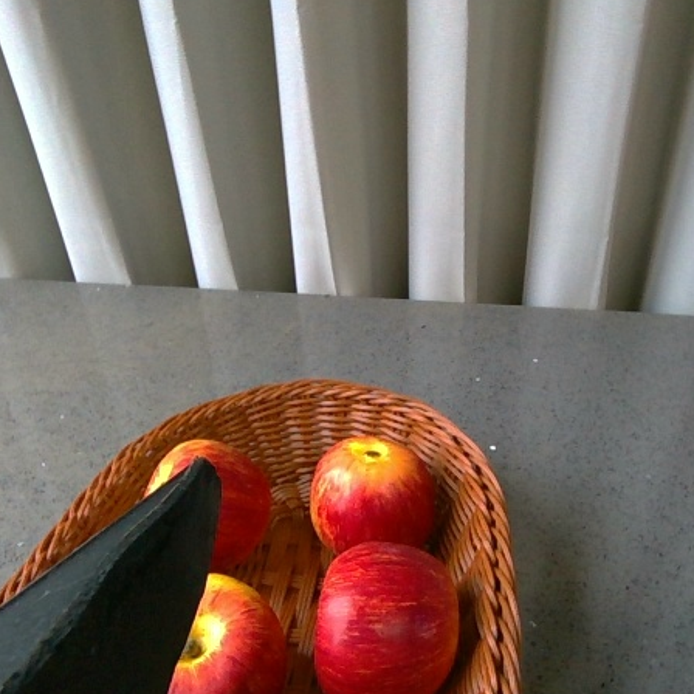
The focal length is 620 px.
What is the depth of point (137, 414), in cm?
52.8
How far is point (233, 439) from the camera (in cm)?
41.5
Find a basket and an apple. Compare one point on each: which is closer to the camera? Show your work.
Basket: at (282, 423), depth ≈ 42.9 cm
Apple: at (386, 629), depth ≈ 25.2 cm
Comparison: 25.2 < 42.9
Closer: apple
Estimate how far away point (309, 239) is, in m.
0.673
